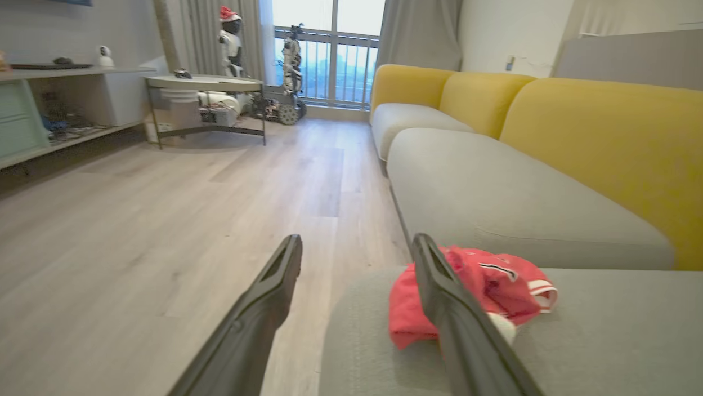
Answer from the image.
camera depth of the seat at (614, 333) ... 33.9 centimeters
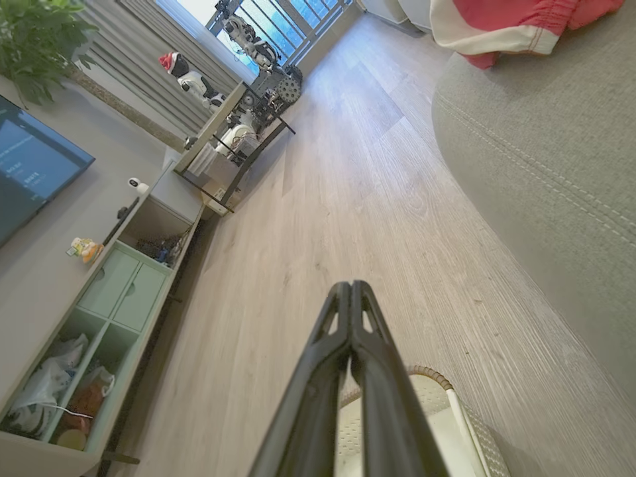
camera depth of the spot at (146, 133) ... 318.3 centimeters
